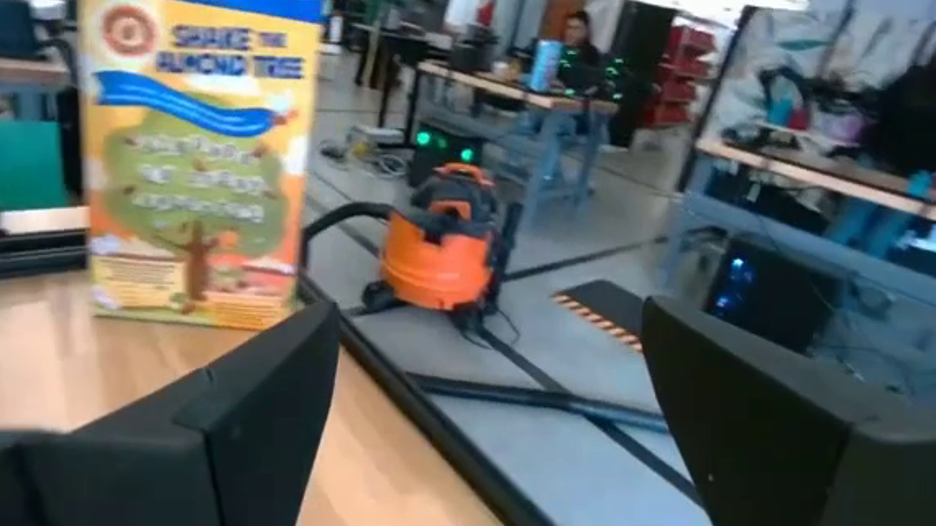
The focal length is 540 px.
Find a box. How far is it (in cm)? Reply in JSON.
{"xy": [199, 40], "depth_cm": 45.2}
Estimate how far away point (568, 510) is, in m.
1.453
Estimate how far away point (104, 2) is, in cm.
44.0
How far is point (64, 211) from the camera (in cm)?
75.1
